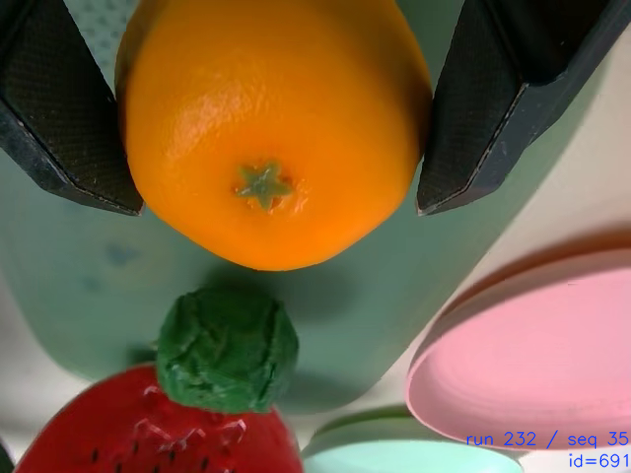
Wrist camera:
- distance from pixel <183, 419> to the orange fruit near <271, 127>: 21.0 cm
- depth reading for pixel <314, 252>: 9.3 cm
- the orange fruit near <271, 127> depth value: 6.9 cm
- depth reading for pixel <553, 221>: 15.9 cm
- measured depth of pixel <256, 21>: 6.2 cm
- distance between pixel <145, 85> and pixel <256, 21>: 2.4 cm
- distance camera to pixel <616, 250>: 15.8 cm
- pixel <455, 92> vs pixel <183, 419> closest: Pixel <455, 92>
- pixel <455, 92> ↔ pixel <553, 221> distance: 11.2 cm
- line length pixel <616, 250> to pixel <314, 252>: 14.1 cm
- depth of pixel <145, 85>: 7.1 cm
